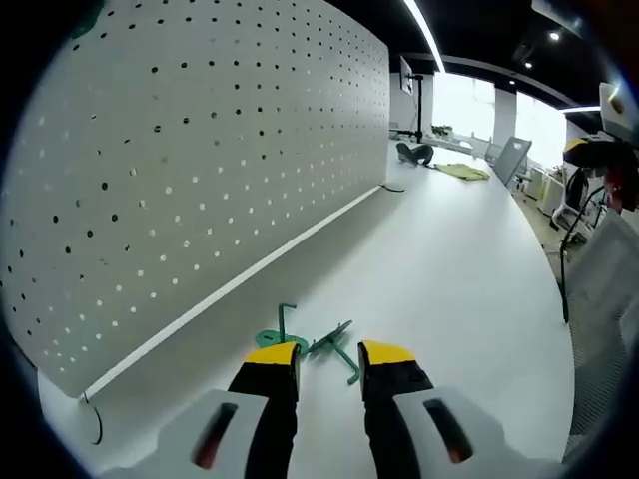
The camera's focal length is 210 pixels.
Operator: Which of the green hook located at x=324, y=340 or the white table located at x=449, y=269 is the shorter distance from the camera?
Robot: The green hook.
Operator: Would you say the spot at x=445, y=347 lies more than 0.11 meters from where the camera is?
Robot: Yes.
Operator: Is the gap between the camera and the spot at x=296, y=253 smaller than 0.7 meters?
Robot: Yes.
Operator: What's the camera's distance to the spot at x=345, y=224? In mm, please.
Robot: 339 millimeters.
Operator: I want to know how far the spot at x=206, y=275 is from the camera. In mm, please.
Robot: 185 millimeters.
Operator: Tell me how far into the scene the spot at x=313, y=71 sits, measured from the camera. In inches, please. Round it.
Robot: 8 inches.
